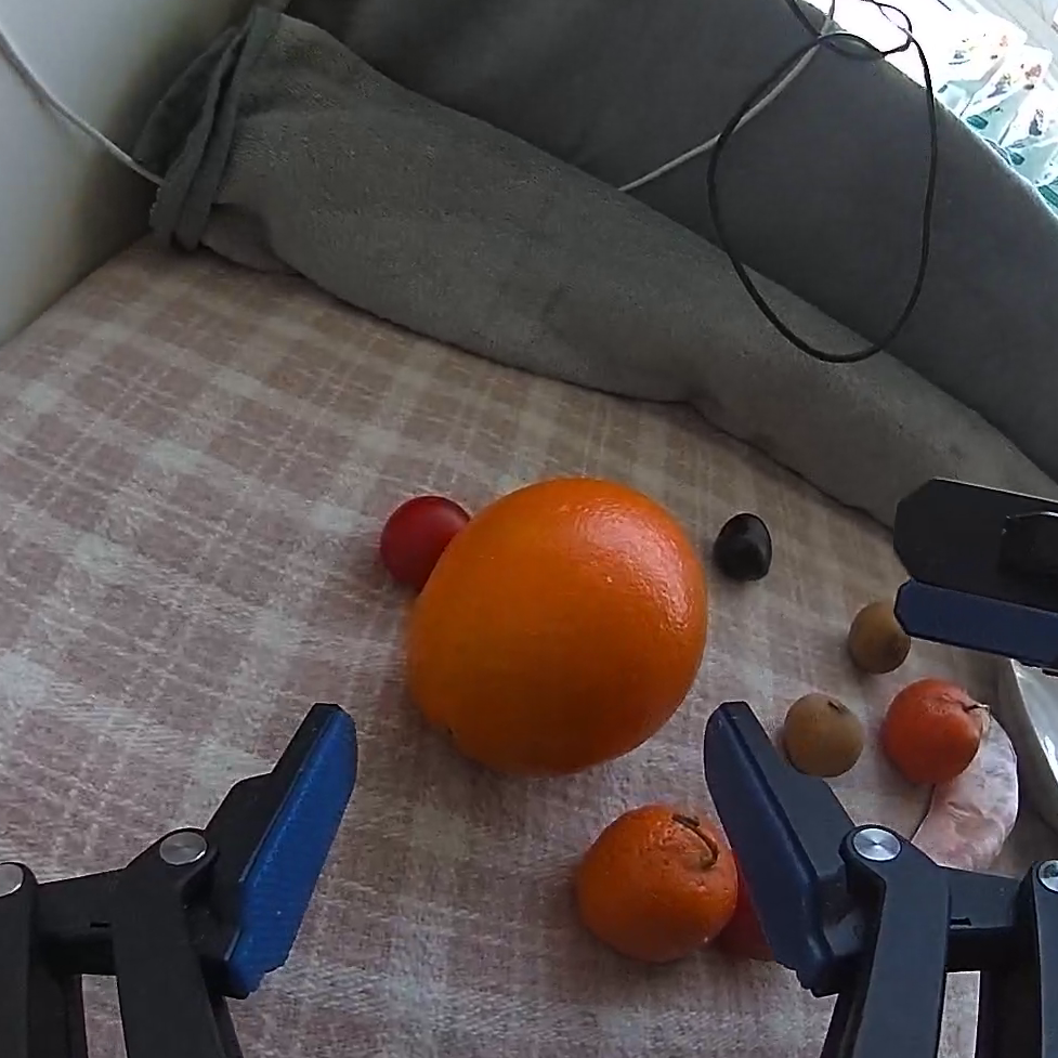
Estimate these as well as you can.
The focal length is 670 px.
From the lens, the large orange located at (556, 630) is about 11.9 cm away.
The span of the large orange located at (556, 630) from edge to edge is 6.4 cm.
